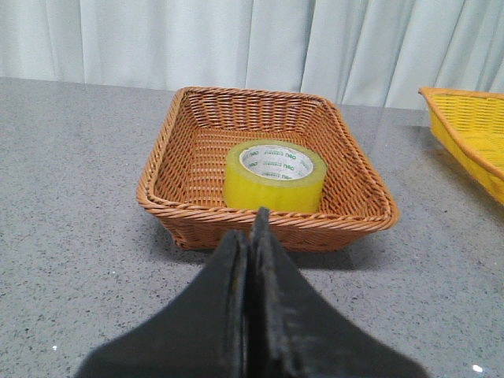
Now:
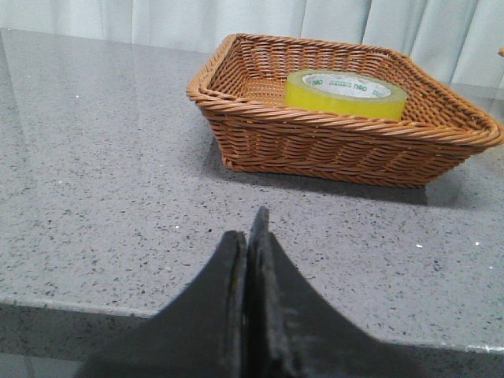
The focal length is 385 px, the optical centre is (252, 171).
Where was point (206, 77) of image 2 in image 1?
[155, 168]
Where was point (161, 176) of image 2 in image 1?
[118, 265]
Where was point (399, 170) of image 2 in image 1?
[317, 242]
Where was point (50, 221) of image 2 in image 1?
[27, 330]
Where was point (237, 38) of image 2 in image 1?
[185, 93]
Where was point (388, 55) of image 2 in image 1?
[321, 103]
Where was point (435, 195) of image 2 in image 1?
[350, 256]
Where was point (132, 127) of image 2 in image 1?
[91, 205]
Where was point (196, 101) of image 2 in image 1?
[145, 208]
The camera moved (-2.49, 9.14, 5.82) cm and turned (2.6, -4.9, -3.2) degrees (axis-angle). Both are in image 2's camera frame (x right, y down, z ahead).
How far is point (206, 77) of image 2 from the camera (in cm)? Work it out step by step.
In image 1: (155, 168)
Lens distortion: small
Without the rotation = (155, 168) rotated by (-2.6, 4.9, 3.2) degrees = (189, 181)
Parallax in y = 181 - 77 = 104 px
Pixels from centre = 181 - 171 = 10 px
Depth = (focal length × move down - pixels from centre × move ahead) / parallax = (385 × 9.14 - 10 × 5.82) / 104 = (3518.9 - 58.2) / 104 = 3460.7 / 104 = 33.3 cm
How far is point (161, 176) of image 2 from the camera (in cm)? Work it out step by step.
In image 1: (118, 265)
Lens distortion: small
Without the rotation = (118, 265) rotated by (-2.6, 4.9, 3.2) degrees = (147, 274)
Parallax in y = 274 - 176 = 98 px
Pixels from centre = 274 - 171 = 103 px
Depth = (focal length × move down - pixels from centre × move ahead) / parallax = (385 × 9.14 - 103 × 5.82) / 98 = (3518.9 - 599.46) / 98 = 2919.44 / 98 = 29.8 cm
